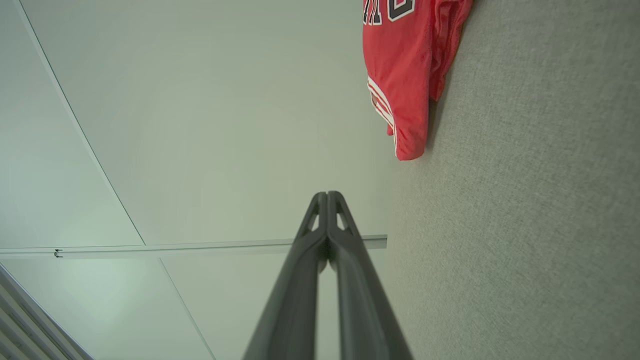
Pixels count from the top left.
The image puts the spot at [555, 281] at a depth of 120 mm.
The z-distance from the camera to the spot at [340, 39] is 581 mm.
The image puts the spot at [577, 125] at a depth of 101 mm.
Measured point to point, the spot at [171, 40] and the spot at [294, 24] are 288 mm apart.
